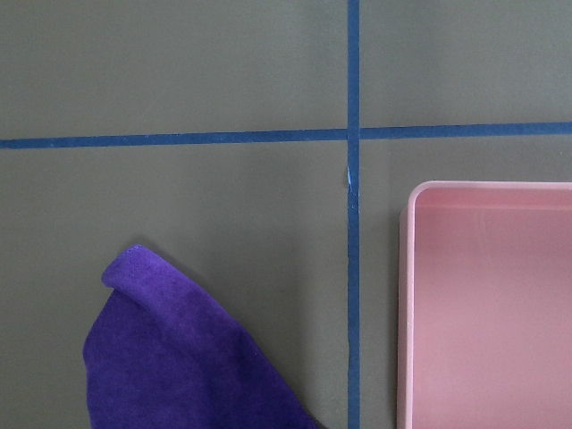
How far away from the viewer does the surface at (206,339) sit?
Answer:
Approximately 14 inches
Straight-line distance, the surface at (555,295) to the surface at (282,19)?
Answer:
Approximately 13 inches
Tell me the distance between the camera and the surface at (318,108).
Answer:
Approximately 14 inches
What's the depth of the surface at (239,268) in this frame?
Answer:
Approximately 15 inches
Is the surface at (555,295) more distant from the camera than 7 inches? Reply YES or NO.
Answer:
YES
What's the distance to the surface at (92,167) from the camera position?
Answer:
Approximately 16 inches
